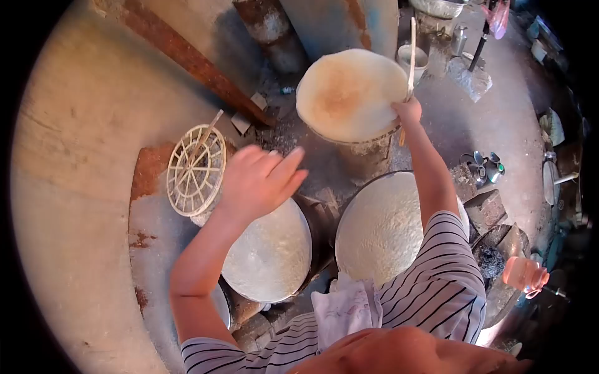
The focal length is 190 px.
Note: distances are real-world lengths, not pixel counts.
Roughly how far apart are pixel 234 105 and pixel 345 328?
1399 millimetres

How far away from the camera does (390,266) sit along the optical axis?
0.418 meters

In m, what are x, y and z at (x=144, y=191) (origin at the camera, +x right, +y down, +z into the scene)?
(-0.848, 0.057, 0.765)

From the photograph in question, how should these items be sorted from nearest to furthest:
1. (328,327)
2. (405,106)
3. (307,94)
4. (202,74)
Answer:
(328,327) → (405,106) → (307,94) → (202,74)

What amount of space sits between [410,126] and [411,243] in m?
0.288

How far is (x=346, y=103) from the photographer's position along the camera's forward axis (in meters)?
0.535

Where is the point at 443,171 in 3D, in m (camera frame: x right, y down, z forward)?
(0.272, -0.018, 0.297)

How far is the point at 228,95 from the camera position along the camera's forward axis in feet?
3.736

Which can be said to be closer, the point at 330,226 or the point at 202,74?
the point at 330,226

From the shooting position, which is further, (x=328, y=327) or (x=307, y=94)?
(x=307, y=94)

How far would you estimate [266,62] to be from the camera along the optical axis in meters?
1.721

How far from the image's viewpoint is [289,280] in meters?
0.482

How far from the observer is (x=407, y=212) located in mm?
431

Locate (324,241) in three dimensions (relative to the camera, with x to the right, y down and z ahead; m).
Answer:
(0.080, 0.219, 0.673)

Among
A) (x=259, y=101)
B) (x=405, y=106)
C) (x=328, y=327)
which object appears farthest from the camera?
(x=259, y=101)

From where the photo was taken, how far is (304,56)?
57.23 inches

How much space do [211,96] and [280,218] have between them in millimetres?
1045

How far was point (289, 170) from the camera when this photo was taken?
23.0 cm

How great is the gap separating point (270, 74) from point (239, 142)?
0.784 m

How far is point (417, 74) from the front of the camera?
3.836 ft

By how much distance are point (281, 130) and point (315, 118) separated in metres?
1.097

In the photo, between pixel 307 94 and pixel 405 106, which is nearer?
pixel 405 106

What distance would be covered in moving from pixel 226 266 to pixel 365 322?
0.525m
